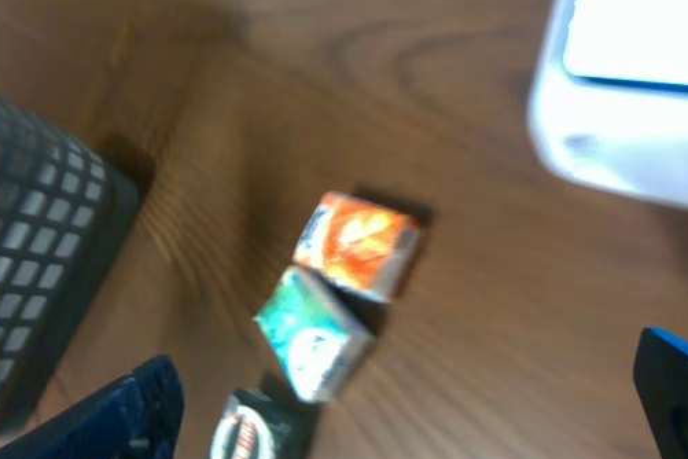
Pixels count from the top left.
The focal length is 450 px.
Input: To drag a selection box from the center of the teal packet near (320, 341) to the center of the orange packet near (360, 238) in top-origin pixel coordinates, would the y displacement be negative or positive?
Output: negative
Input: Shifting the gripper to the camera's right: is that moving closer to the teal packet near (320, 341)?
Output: no
